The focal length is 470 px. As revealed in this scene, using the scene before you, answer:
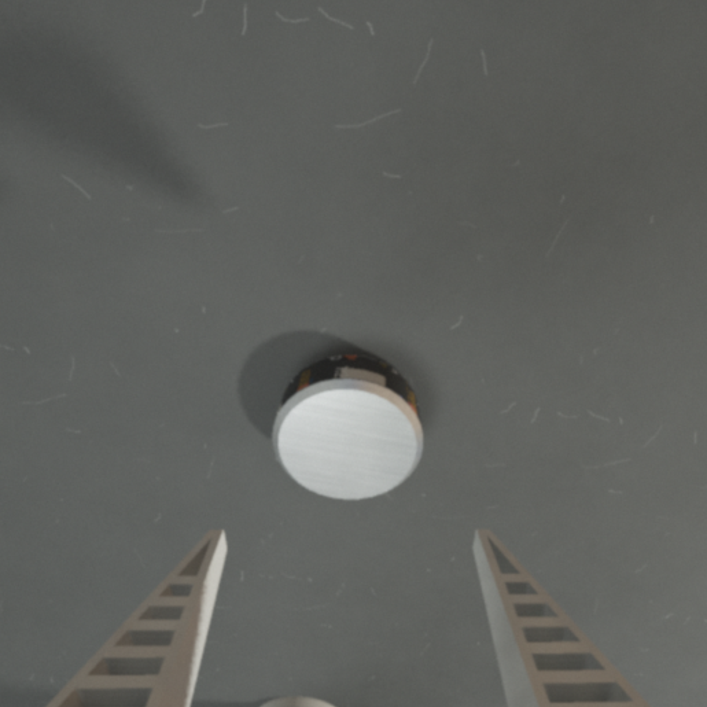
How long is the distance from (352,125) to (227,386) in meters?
0.162

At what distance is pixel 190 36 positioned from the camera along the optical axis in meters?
0.205

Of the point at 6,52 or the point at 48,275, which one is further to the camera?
the point at 48,275

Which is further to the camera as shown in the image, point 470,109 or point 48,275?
point 48,275

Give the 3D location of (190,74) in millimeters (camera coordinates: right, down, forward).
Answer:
(-72, -124, 212)

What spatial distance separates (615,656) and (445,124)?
453 mm

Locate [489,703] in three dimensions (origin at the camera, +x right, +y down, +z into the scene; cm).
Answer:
(13.0, 33.4, 44.6)

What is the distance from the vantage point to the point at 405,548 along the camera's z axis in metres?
0.350

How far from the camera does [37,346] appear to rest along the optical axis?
28.1 centimetres

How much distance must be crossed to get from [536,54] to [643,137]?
6.4cm

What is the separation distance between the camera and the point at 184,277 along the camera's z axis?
0.257 m

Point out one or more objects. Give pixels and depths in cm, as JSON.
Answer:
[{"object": "can", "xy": [349, 427], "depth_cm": 25.6}]

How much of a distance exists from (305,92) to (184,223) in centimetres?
8.7

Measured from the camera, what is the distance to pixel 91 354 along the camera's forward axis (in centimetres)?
28.2

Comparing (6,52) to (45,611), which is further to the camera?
(45,611)

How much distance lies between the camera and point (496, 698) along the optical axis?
1.446 ft

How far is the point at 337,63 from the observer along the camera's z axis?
0.680 ft

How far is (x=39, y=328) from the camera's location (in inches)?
10.84
